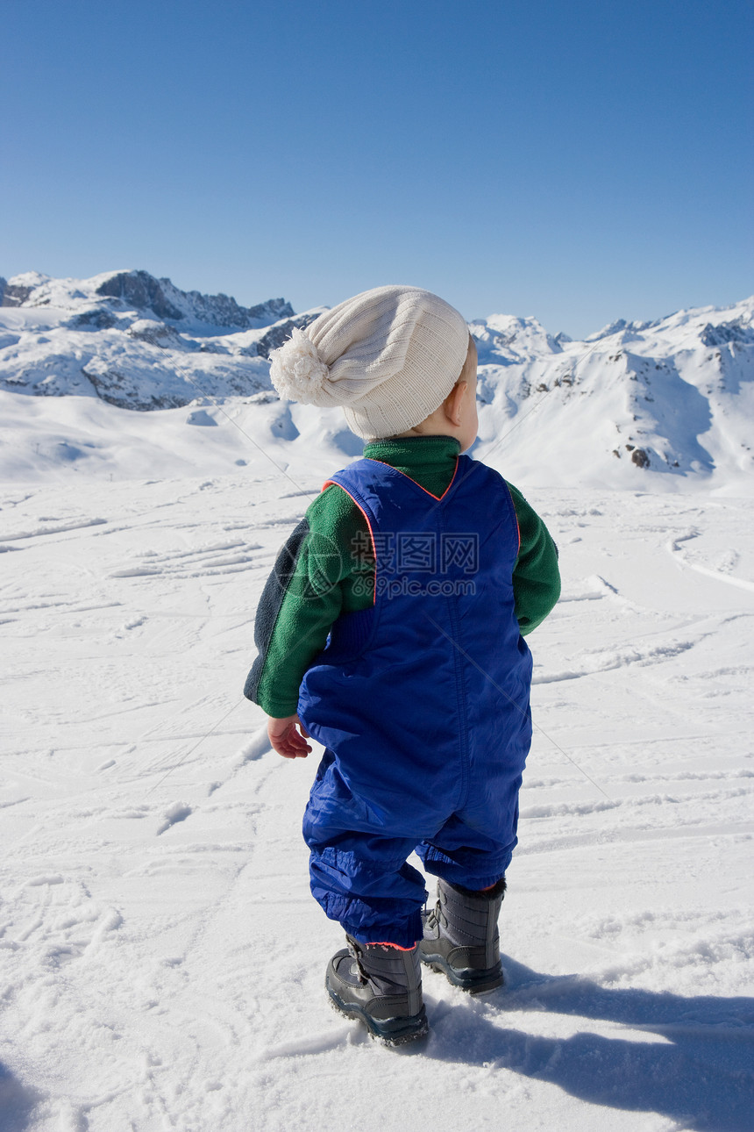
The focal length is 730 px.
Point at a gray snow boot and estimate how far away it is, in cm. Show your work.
Position in the image: (465, 936)
Edge pixels: (459, 885), (472, 992)
Span in the image = sqrt((472 - 459)**2 + (992 - 885)**2) = 108 px
Physical span ~ 12.5 cm
Depth = focal length * physical span / span in the image = 730 * 12.5 / 108 = 84.5 cm
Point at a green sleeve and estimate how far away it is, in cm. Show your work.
Position in the image: (303, 601)
Edge pixels: (265, 710), (342, 490)
Span in the image = sqrt((342 - 265)**2 + (710 - 490)**2) = 233 px
Physical span ~ 24.5 cm
Depth = focal length * physical span / span in the image = 730 * 24.5 / 233 = 76.8 cm
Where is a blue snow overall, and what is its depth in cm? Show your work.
Position in the image: (421, 705)
Edge pixels: (390, 942), (461, 456)
Span in the image = sqrt((461 - 390)**2 + (942 - 456)**2) = 491 px
Physical span ~ 50.8 cm
Depth = focal length * physical span / span in the image = 730 * 50.8 / 491 = 75.5 cm
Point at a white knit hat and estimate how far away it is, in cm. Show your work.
Position in the image: (377, 360)
Edge pixels: (273, 381), (467, 340)
Span in the image = sqrt((467 - 273)**2 + (381 - 340)**2) = 198 px
Physical span ~ 20.7 cm
Depth = focal length * physical span / span in the image = 730 * 20.7 / 198 = 76.3 cm
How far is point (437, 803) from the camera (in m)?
0.752
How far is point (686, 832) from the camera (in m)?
1.093
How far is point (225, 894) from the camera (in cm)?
99.1
